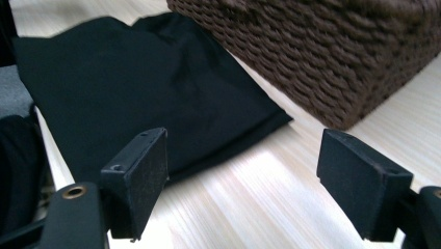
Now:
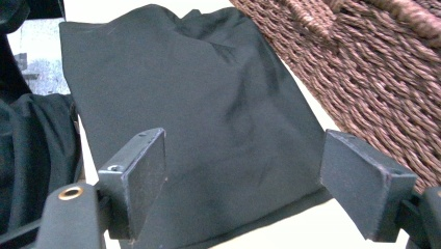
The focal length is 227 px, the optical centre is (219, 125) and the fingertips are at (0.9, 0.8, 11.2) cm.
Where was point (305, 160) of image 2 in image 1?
[245, 106]
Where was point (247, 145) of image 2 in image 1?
[193, 101]
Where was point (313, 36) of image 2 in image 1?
[238, 16]
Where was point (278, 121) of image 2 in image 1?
[219, 84]
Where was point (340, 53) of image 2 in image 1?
[258, 21]
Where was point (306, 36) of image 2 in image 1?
[234, 19]
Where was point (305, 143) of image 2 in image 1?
[245, 96]
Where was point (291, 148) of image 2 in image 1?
[233, 100]
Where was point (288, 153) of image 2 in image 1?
[230, 103]
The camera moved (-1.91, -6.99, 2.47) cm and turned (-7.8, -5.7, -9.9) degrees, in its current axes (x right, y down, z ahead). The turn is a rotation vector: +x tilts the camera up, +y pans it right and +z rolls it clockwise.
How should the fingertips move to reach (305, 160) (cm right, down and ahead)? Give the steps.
Match in image 1: (245, 106)
Lens distortion: small
Corrected for the turn = (245, 106) rotated by (7.8, 5.7, 9.9) degrees = (275, 81)
Parallax in y = 81 - 160 = -79 px
Pixels from centre = 81 - 125 = -44 px
Depth = (focal length · move down - pixels from centre · move ahead) / parallax = (227 · (-6.99) - (-44) · 2.47) / (-79) = (-1586.73 - (-108.68)) / (-79) = -1478.05 / (-79) = 18.7 cm
Right of the camera = (x - centre x) · depth / focal length = (305 - 219) · 18.7 / 227 = 7.1 cm
Down from the camera = (y - centre y) · depth / focal length = (160 - 125) · 18.7 / 227 = 2.9 cm
Offset = (right, down, depth) - fingertips = (7.1, 2.9, 18.7) - (0.9, 0.8, 11.2) = (6.2, 2.1, 7.5) cm
Between the fingers? no
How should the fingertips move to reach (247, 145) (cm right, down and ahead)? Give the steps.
Match in image 1: (193, 101)
Lens distortion: small
Corrected for the turn = (193, 101) rotated by (7.8, 5.7, 9.9) degrees = (223, 67)
Parallax in y = 67 - 145 = -78 px
Pixels from centre = 67 - 125 = -58 px
Depth = (focal length · move down - pixels from centre · move ahead) / parallax = (227 · (-6.99) - (-58) · 2.47) / (-78) = (-1586.73 - (-143.26)) / (-78) = -1443.47 / (-78) = 18.5 cm
Right of the camera = (x - centre x) · depth / focal length = (247 - 219) · 18.5 / 227 = 2.3 cm
Down from the camera = (y - centre y) · depth / focal length = (145 - 125) · 18.5 / 227 = 1.6 cm
Offset = (right, down, depth) - fingertips = (2.3, 1.6, 18.5) - (0.9, 0.8, 11.2) = (1.4, 0.8, 7.3) cm
Between the fingers? no
